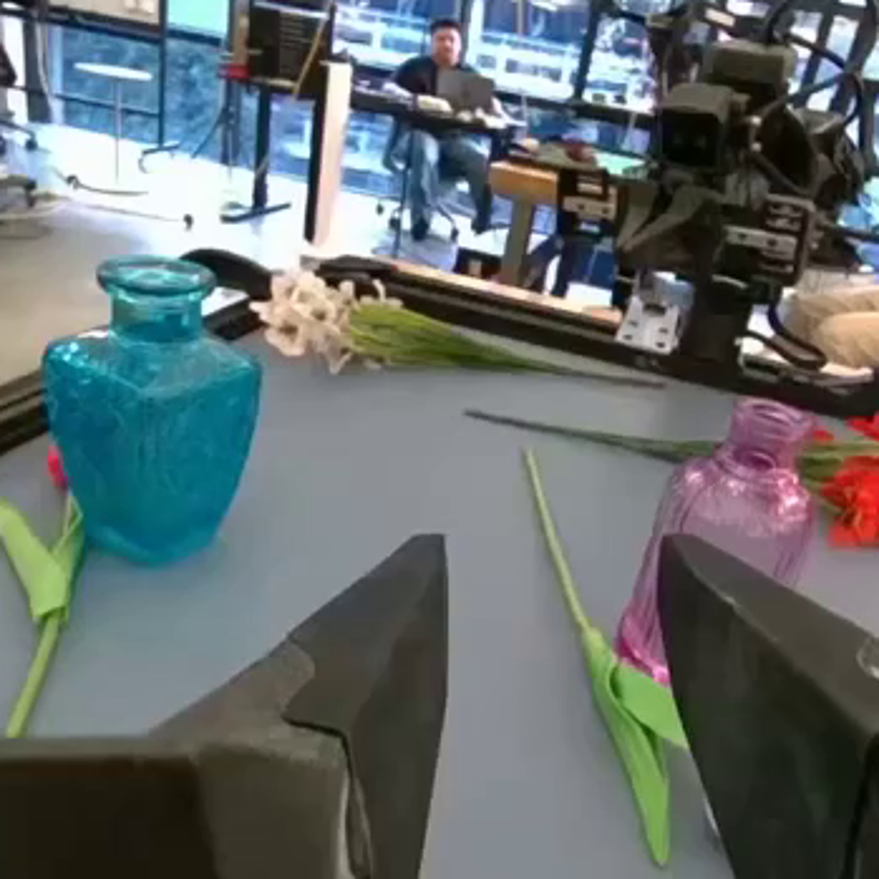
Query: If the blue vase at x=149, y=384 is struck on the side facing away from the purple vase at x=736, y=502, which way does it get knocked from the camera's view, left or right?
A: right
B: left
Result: A
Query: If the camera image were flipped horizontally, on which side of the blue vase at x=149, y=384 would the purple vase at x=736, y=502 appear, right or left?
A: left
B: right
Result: A
